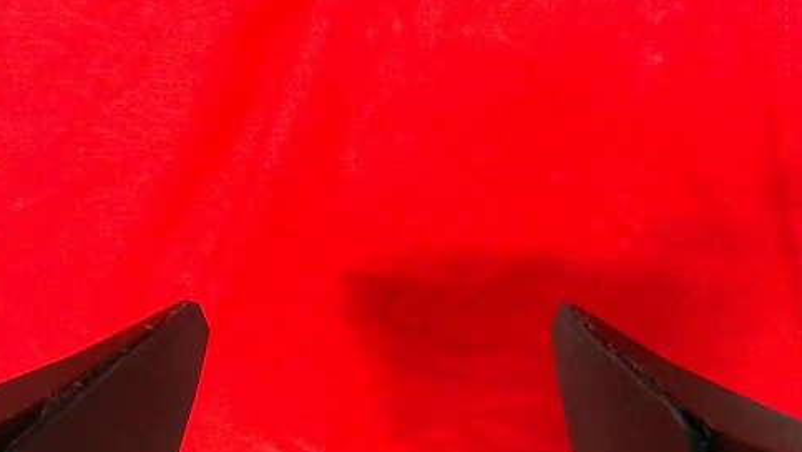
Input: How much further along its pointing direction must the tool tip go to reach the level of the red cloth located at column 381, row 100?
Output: Approx. 2.9 inches
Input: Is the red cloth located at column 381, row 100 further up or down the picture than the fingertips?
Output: Up
